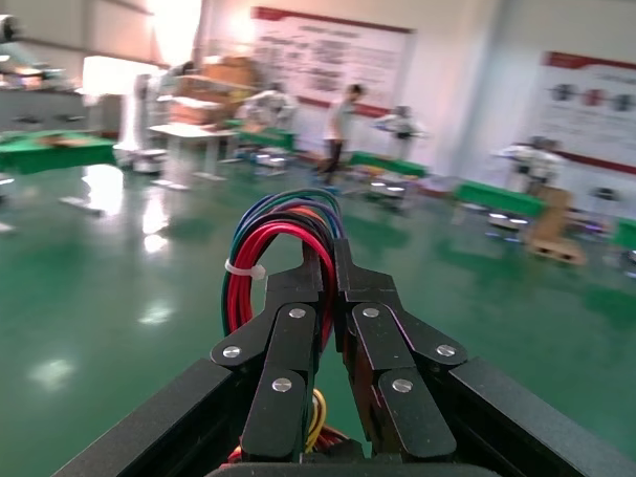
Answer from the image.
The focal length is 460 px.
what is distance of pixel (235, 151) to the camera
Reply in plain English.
The camera depth at pixel (235, 151) is 5.79 m.

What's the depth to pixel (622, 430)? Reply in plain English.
Pixel (622, 430) lies at roughly 2.13 m from the camera.

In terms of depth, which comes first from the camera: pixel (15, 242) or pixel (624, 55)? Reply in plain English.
Weighing pixel (15, 242) against pixel (624, 55) for camera distance, the nearer is pixel (15, 242).

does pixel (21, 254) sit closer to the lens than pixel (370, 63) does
Yes.

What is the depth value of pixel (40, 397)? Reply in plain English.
The camera depth at pixel (40, 397) is 1.68 m.

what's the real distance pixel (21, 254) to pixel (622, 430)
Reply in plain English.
The distance from pixel (21, 254) to pixel (622, 430) is 3.36 m.

